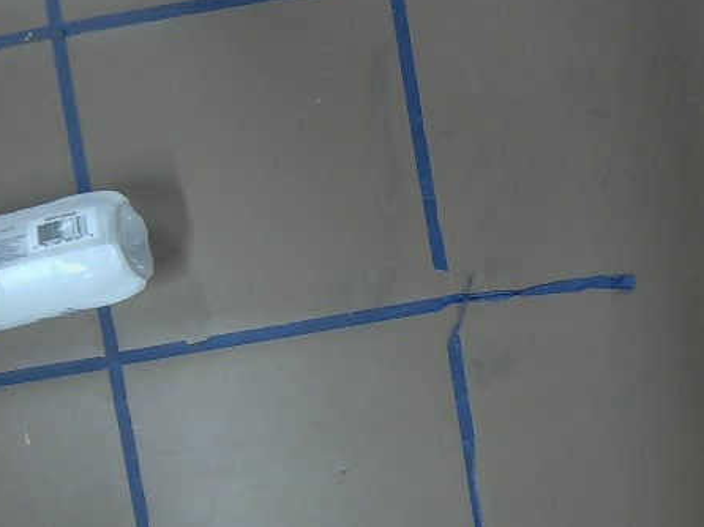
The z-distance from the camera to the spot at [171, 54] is 0.539 m.
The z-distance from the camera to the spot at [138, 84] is 0.541 m.
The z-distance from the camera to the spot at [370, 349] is 0.525 m.
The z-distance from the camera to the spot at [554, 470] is 0.513 m.
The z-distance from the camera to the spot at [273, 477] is 0.530 m.
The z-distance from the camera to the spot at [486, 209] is 0.520 m.
